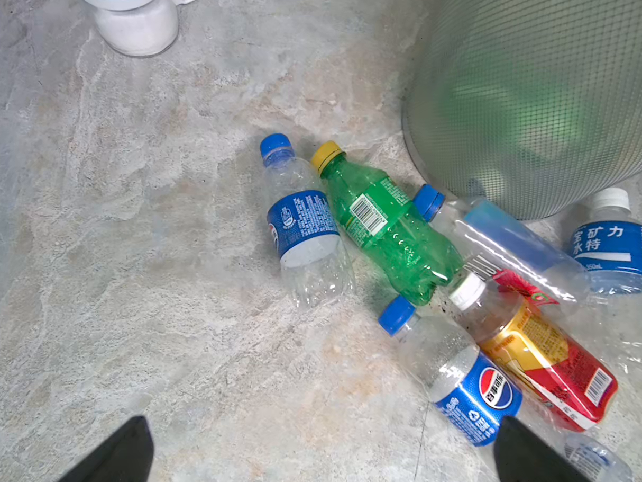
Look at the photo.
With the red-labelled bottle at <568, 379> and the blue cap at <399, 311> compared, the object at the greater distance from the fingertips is the red-labelled bottle.
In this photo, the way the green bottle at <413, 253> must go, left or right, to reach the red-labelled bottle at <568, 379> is right.
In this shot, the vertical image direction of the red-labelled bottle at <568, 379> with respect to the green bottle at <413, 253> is down.
